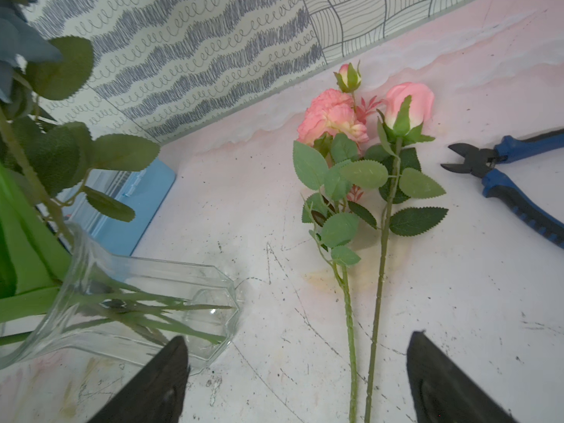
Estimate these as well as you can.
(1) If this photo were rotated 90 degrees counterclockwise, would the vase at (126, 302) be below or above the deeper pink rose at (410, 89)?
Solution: below
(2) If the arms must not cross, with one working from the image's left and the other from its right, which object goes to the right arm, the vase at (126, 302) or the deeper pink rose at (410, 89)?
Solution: the deeper pink rose
